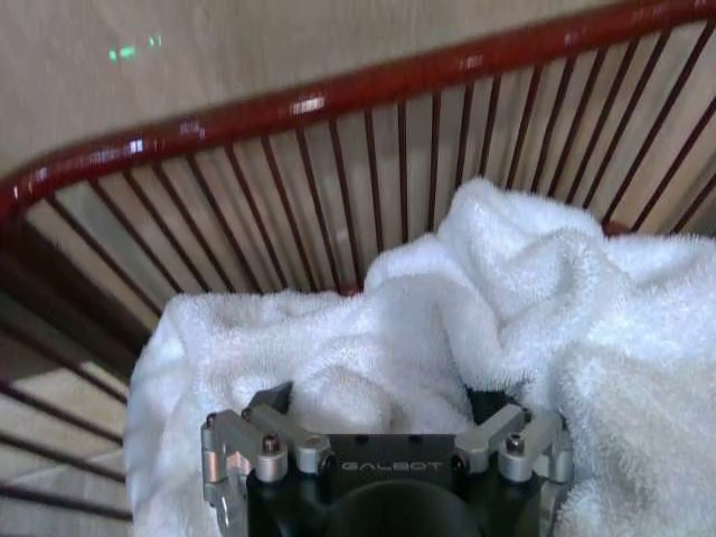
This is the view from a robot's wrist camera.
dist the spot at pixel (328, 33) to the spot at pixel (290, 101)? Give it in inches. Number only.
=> 1.4
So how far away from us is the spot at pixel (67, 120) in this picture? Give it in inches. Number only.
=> 7.6
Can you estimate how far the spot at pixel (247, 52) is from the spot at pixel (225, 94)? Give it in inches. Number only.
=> 0.9
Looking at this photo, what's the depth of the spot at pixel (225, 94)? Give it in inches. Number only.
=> 8.1
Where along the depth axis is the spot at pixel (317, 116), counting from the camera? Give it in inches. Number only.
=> 7.8
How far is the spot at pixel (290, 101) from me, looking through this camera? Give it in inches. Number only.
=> 7.7
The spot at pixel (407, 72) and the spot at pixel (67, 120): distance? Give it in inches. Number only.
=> 7.2
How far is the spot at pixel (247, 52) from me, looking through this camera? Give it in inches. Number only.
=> 7.8
